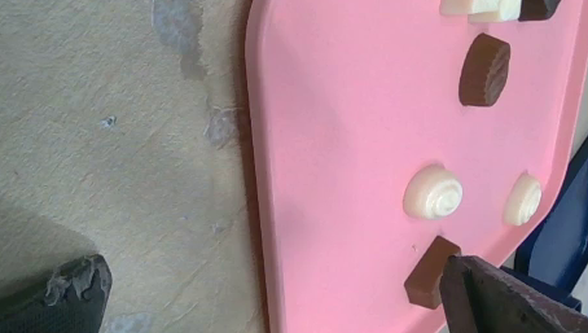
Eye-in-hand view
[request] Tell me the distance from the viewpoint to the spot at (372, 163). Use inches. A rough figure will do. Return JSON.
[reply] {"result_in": 9}
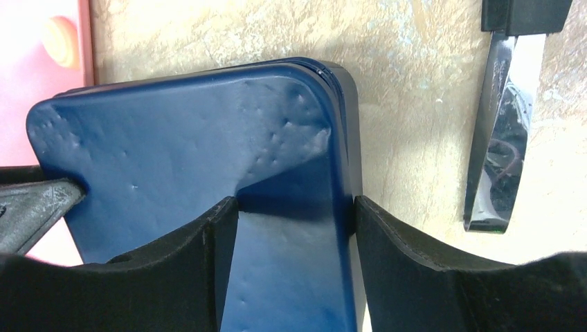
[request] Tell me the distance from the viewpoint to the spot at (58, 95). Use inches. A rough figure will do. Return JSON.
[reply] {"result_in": 7}
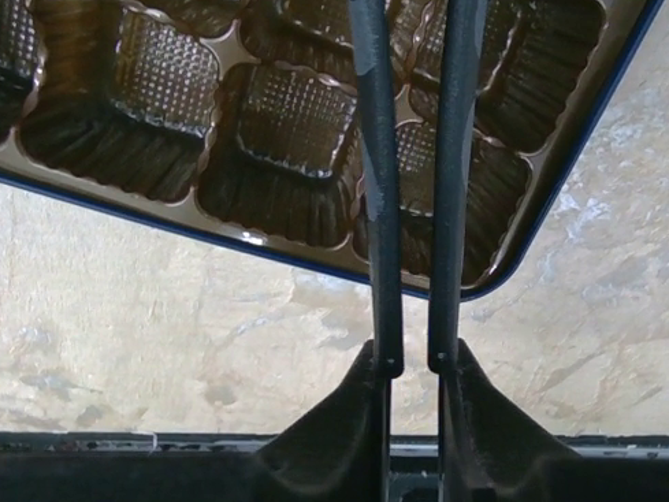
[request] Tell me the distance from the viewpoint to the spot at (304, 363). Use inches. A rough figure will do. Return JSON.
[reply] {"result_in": 10}
